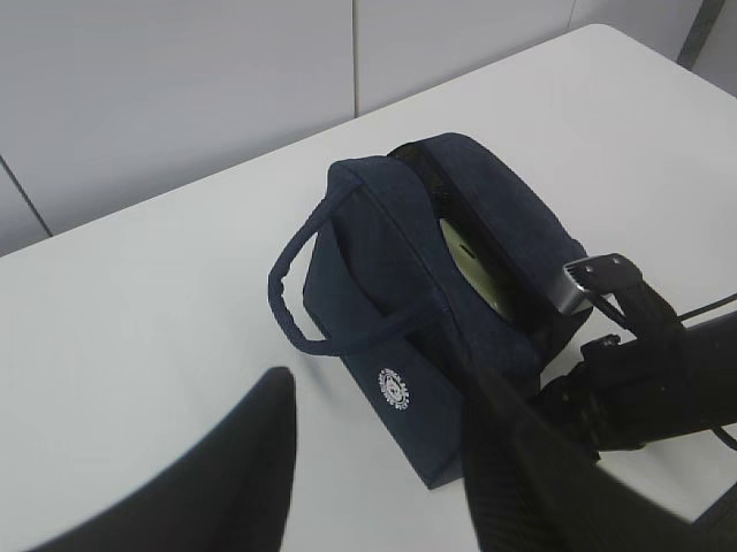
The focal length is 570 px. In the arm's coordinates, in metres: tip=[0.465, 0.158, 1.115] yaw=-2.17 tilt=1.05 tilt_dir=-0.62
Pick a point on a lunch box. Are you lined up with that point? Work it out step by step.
Lunch box: pixel (476, 266)
Going straight down, the gripper lands: below the image
Gap right in the image ~ 0.079 m
Gap up in the image ~ 0.197 m
Image right, in the arm's axes = (cos(yaw), sin(yaw)) = (cos(-2.17), sin(-2.17)) = (-0.564, -0.826)
Image up, in the arm's axes = (-sin(yaw), cos(yaw)) = (0.826, -0.564)
Move = gap right * image right + gap up * image up = 0.079 * (-0.564, -0.826) + 0.197 * (0.826, -0.564) = (0.118, -0.176) m
New position = tip + move = (0.465, 0.158) + (0.118, -0.176) = (0.583, -0.018) m
Distance to move = sqrt(0.118**2 + (-0.176)**2) = 0.212 m
Lined up (within 0.02 m)? 0.212 >= 0.02, so no
